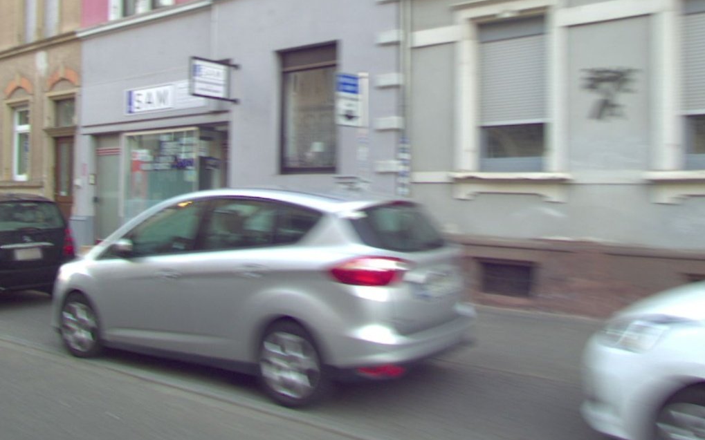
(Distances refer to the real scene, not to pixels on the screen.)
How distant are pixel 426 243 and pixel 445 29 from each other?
5.15 metres

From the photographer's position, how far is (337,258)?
492cm

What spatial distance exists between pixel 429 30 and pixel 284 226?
5.52m

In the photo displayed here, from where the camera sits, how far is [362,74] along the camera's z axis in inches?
400

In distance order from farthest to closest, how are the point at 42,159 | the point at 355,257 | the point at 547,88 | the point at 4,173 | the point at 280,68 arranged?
the point at 4,173, the point at 42,159, the point at 280,68, the point at 547,88, the point at 355,257

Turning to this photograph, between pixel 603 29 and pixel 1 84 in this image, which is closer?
pixel 603 29

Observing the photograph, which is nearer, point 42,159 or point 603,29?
point 603,29

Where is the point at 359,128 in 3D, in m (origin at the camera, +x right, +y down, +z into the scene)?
(0.10, -1.26, 9.68)

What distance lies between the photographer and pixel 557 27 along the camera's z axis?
28.3ft

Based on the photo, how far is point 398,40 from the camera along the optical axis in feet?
32.7

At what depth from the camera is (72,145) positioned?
16423mm

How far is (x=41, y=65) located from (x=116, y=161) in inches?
151

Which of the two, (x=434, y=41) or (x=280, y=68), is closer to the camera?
(x=434, y=41)

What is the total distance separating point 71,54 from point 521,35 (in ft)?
36.5

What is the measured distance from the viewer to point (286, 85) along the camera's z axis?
461 inches

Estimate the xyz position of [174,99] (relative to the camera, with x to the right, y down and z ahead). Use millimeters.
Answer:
(-3489, -2287, 13323)

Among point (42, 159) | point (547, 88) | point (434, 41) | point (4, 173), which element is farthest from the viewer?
point (4, 173)

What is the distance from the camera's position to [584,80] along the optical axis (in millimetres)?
8433

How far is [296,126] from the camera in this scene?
12.2 m

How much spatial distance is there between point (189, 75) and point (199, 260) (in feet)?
27.1

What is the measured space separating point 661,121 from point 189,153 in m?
8.48

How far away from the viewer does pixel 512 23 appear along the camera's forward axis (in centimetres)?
921

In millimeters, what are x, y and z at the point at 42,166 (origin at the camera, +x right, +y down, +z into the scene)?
(-7583, -1268, 16629)
